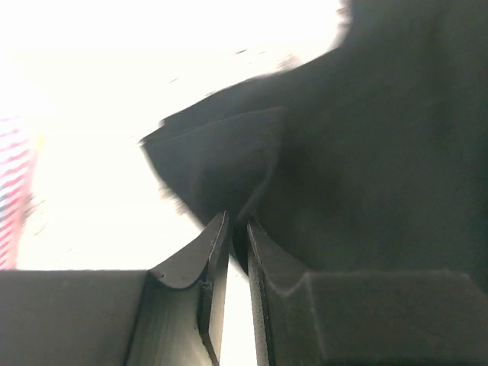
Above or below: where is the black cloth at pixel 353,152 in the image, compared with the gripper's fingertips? above
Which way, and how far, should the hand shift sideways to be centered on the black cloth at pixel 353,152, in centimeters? 6.7 right
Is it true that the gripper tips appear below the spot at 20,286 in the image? no
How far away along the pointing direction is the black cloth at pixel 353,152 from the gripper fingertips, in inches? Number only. 1.6
